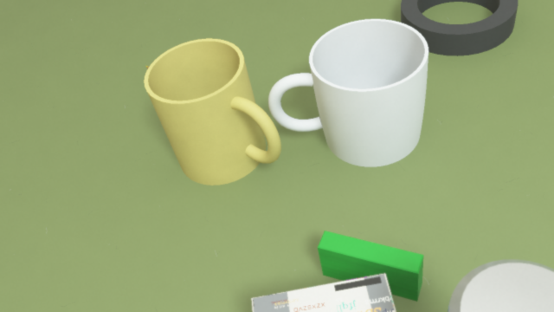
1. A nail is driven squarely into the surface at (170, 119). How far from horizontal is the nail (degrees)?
0
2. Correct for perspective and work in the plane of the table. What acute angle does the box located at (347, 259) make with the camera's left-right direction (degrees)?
23
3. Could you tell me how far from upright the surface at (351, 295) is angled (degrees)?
90
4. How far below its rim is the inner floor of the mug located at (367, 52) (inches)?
3.0
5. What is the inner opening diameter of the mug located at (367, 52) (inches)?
3.2
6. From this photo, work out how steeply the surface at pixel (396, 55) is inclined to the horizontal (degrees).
89
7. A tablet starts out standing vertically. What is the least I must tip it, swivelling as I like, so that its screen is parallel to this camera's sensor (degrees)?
46
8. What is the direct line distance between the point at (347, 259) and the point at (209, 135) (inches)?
5.5
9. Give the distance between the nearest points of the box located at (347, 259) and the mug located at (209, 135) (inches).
3.0
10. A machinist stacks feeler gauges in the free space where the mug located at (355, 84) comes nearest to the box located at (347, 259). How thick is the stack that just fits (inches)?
3.4
